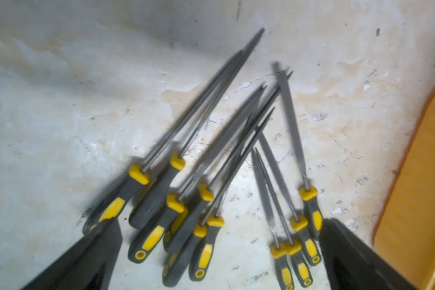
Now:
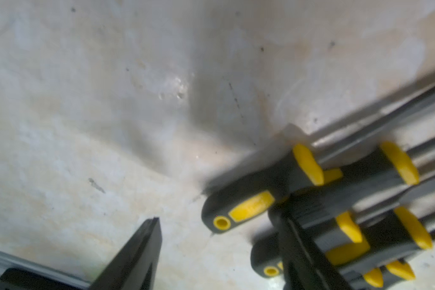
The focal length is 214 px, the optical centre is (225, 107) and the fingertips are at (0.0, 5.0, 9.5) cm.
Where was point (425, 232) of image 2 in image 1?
[208, 191]
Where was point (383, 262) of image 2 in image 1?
[204, 220]
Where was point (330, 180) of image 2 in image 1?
[153, 180]
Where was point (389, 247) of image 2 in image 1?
[195, 208]
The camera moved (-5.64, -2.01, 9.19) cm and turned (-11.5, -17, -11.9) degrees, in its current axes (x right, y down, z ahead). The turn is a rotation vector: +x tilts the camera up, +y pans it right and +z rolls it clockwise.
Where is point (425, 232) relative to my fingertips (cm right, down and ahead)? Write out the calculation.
Same point in image 1: (208, 191)
Lens distortion: small
Corrected for the turn = (208, 191) rotated by (11.5, 17, 11.9) degrees = (259, 147)
Shift in x = 259 − 425 = -166 px
Pixels from centre = 259 − 225 = 34 px
Depth = (focal length × move right − pixels from centre × move ahead) / shift = (214 × (-5.64) − 34 × 9.19) / (-166) = (-1206.96 − 312.46) / (-166) = -1519.42 / (-166) = 9.2 cm
Right of the camera ≈ 8.6 cm
Down from the camera ≈ 5.0 cm
Offset = (right, down, depth) − fingertips = (8.6, 5.0, 9.2) − (0.0, 5.0, 9.5) = (8.6, 0.0, -0.3) cm
Between the fingers? no
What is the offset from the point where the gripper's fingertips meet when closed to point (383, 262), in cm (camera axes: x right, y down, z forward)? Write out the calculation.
Same point in image 1: (204, 220)
Lens distortion: small
Corrected for the turn = (204, 220) rotated by (11.5, 17, 11.9) degrees = (250, 170)
Shift in x = 250 − 383 = -133 px
Pixels from centre = 250 − 225 = 25 px
Depth = (focal length × move right − pixels from centre × move ahead) / shift = (214 × (-5.64) − 25 × 9.19) / (-133) = (-1206.96 − 229.75) / (-133) = -1436.71 / (-133) = 10.8 cm
Right of the camera ≈ 8.1 cm
Down from the camera ≈ 7.3 cm
Offset = (right, down, depth) − fingertips = (8.1, 7.3, 10.8) − (0.0, 5.0, 9.5) = (8.1, 2.3, 1.3) cm
Between the fingers? no
